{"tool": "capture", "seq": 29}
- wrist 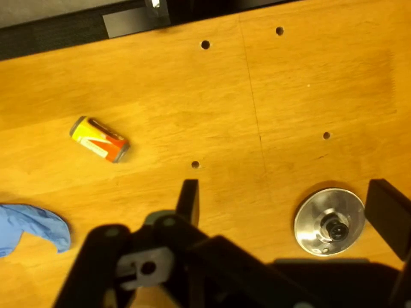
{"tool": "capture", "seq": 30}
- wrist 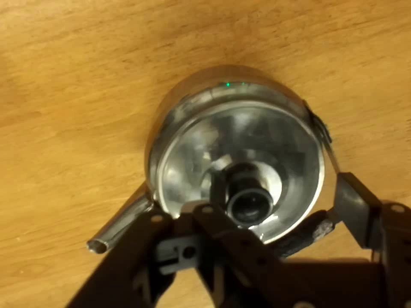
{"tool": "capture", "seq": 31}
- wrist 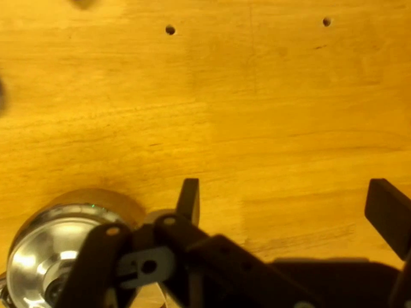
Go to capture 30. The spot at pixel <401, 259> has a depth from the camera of 8.4 centimeters.
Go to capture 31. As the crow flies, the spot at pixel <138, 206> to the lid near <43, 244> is 10.8 centimeters.
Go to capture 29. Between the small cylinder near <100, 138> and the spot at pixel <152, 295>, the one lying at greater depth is the spot at pixel <152, 295>.
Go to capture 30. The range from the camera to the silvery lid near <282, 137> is 16.2 centimeters.
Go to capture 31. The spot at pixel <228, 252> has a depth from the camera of 9.0 centimeters.
